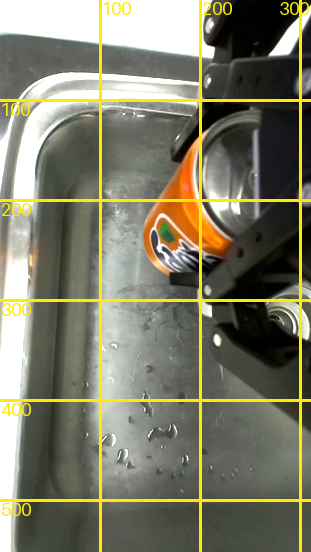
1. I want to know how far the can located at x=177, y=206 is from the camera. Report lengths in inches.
5.2 inches
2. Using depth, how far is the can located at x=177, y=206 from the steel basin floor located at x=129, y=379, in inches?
10.0 inches
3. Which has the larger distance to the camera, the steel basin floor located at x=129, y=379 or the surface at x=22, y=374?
The steel basin floor located at x=129, y=379
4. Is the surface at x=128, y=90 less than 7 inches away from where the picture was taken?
No
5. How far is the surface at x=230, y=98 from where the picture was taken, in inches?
4.0 inches
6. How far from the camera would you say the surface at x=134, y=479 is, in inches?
12.8 inches
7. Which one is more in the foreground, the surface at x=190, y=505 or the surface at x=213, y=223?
The surface at x=213, y=223
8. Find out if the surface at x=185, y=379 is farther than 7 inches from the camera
Yes
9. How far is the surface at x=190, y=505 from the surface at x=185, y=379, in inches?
4.7 inches
